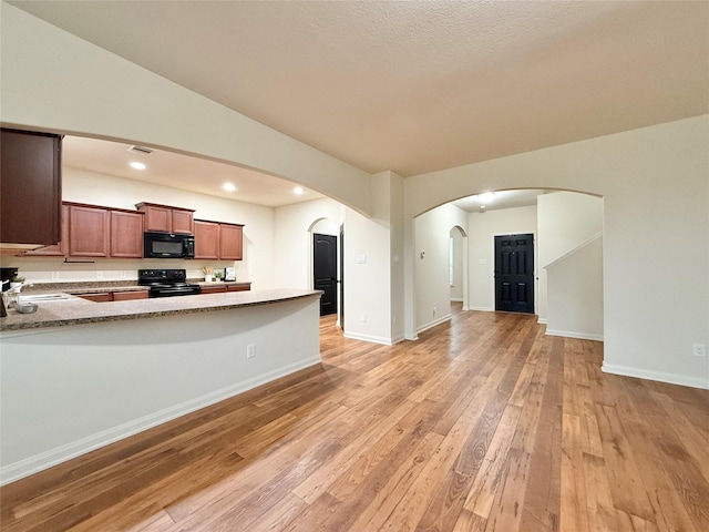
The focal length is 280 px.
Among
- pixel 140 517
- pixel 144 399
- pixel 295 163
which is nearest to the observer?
pixel 140 517

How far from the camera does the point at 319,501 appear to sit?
152 centimetres

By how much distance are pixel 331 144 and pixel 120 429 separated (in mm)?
3354

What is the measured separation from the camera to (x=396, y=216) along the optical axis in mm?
4637

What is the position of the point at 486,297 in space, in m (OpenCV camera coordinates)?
(3.63, 0.87, 7.73)

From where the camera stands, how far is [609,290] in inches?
129

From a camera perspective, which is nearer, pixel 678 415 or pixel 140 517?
pixel 140 517

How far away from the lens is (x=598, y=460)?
5.99 ft

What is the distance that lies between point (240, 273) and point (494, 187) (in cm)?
545

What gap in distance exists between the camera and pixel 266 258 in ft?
23.2

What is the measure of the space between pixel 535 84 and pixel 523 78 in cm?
17

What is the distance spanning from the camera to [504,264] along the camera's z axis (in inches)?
297

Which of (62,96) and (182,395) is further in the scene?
(182,395)

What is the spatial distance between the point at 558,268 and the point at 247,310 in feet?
17.1

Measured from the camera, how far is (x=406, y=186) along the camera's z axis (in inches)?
191

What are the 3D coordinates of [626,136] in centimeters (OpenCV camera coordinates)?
(306, -145, 317)

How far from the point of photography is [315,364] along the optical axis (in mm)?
3570

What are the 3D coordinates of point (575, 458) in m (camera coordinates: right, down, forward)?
(1.45, 1.26, 1.85)

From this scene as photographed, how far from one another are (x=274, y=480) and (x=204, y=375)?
1267 mm

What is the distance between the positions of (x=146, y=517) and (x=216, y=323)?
4.73 feet

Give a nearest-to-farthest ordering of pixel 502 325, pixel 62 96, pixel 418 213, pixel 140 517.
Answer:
pixel 140 517
pixel 62 96
pixel 418 213
pixel 502 325

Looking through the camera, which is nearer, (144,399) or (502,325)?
(144,399)

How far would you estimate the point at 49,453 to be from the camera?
1.78 metres
